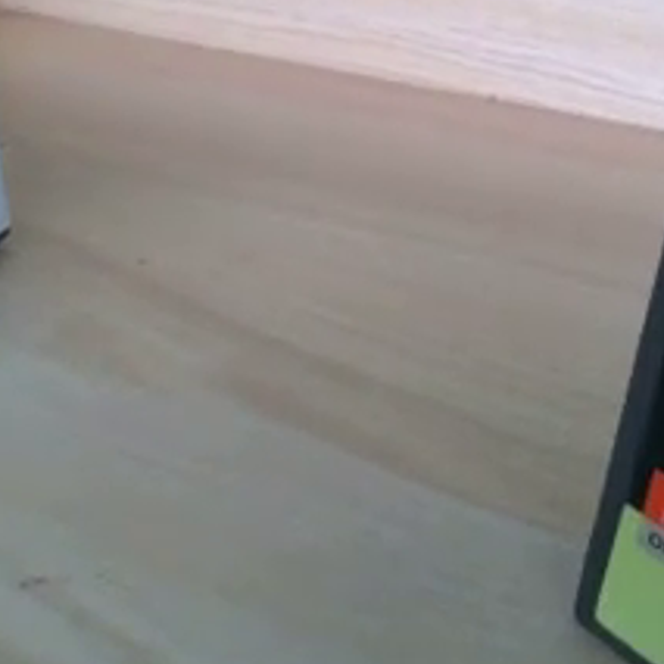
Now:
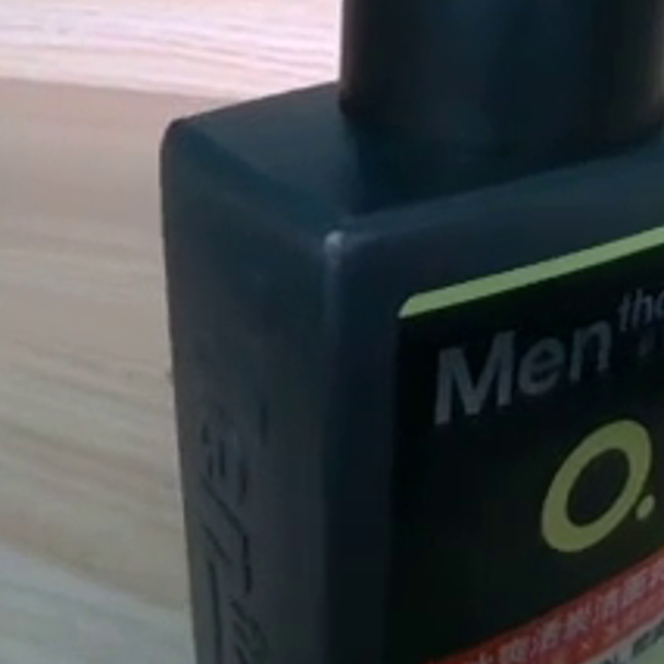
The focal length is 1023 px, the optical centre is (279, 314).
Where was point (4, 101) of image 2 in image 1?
[240, 75]
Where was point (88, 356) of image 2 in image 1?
[377, 315]
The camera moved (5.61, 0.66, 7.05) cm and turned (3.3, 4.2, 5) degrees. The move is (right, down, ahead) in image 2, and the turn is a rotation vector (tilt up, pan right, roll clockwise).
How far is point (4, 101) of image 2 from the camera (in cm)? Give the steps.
In image 1: (240, 75)
Lens distortion: small
Without the rotation = (240, 75) rotated by (-3.3, -4.2, -5) degrees = (147, 143)
Shift in x = 147 - 4 = 143 px
Pixels from centre = 147 - 279 = -132 px
Depth = (focal length * move right - pixels from centre * move ahead) / shift = (1023 * 5.61 - (-132) * 7.05) / 143 = (5739.03 - (-930.6)) / 143 = 6669.63 / 143 = 46.6 cm
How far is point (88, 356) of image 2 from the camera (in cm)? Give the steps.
In image 1: (377, 315)
Lens distortion: small
Without the rotation = (377, 315) rotated by (-3.3, -4.2, -5) degrees = (304, 369)
Shift in x = 304 - 88 = 216 px
Pixels from centre = 304 - 279 = 25 px
Depth = (focal length * move right - pixels from centre * move ahead) / shift = (1023 * 5.61 - 25 * 7.05) / 216 = (5739.03 - 176.25) / 216 = 5562.78 / 216 = 25.8 cm
